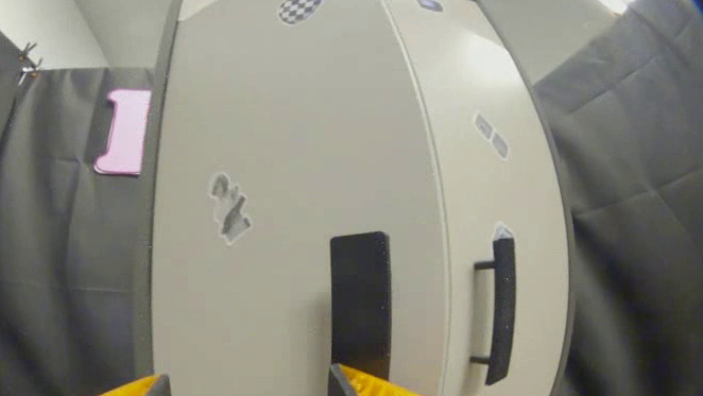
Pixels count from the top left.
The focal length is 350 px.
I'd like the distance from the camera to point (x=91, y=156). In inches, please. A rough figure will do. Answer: 29
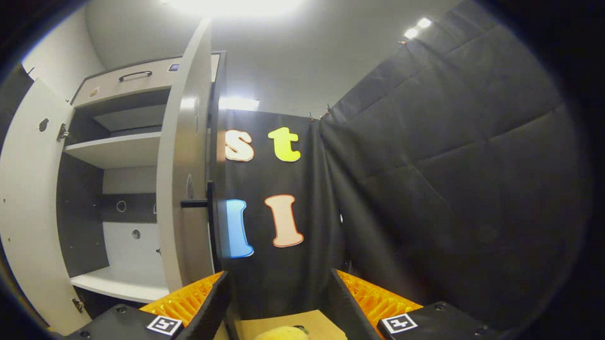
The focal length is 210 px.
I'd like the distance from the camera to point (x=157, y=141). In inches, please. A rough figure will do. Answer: 16
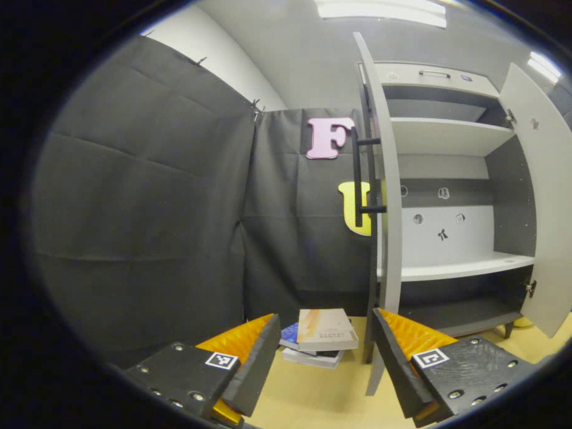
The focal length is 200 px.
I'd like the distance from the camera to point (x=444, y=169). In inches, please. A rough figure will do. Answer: 22
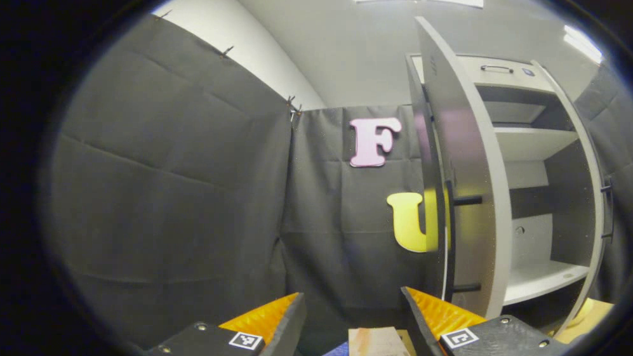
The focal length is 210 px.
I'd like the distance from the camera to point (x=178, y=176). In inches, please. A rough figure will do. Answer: 23
